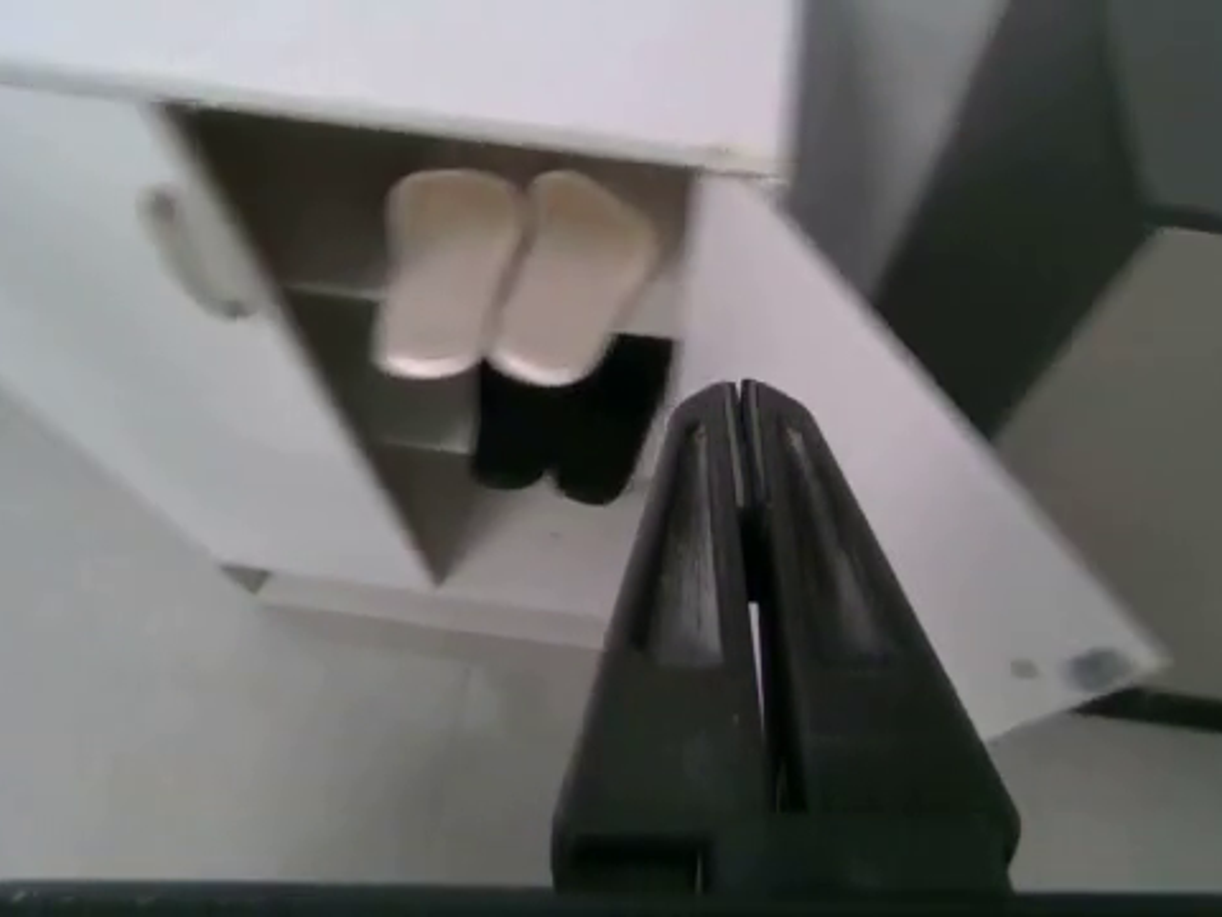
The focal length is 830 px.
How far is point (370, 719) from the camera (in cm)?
110.0
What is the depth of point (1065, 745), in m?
1.127
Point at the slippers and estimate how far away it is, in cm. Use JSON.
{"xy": [563, 286], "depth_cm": 61.8}
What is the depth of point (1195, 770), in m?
1.118
